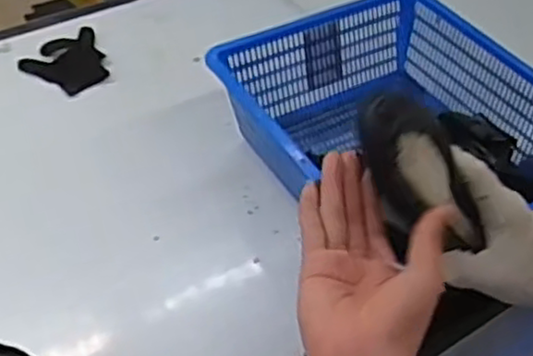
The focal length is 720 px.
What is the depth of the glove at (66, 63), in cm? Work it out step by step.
Opposite edges: (18, 69), (94, 31)
True size ≈ 14.0 cm
Apparent size = √((94 − 18)² + (69 − 31)²) = 85 px
Distance = focal length × true size ÷ apparent size = 720 × 14.0 ÷ 85 = 118.6 cm
